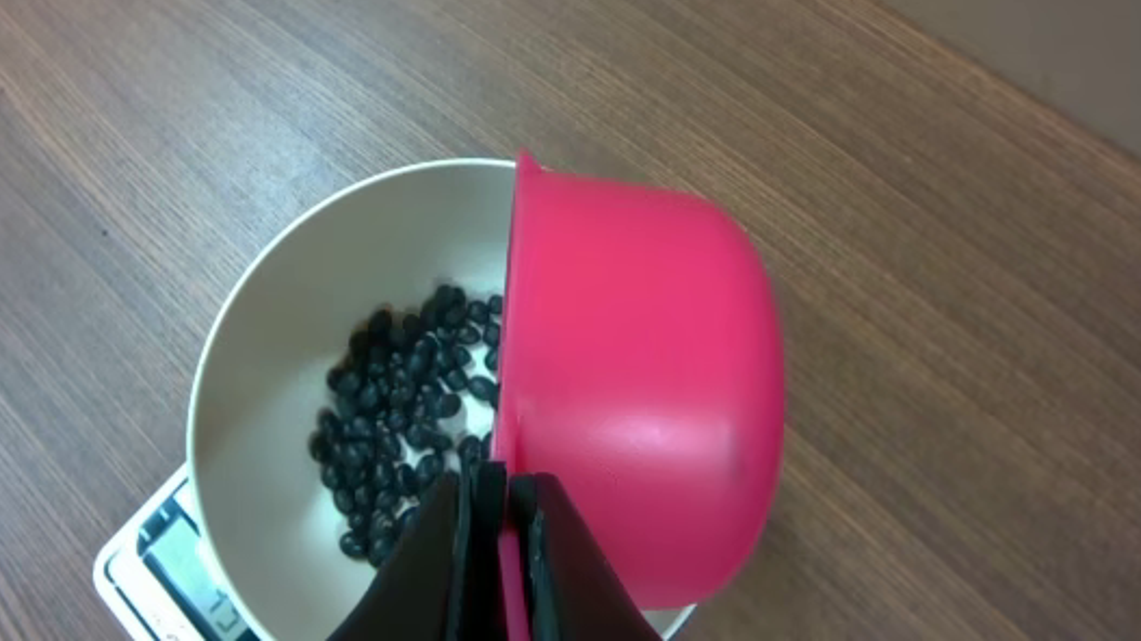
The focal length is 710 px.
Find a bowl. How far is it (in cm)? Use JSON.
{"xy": [408, 230], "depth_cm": 26.1}
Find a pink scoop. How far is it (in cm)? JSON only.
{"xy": [644, 388], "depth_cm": 10.5}
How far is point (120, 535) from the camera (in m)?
0.28
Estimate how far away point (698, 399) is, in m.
0.11
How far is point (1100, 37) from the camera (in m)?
0.37
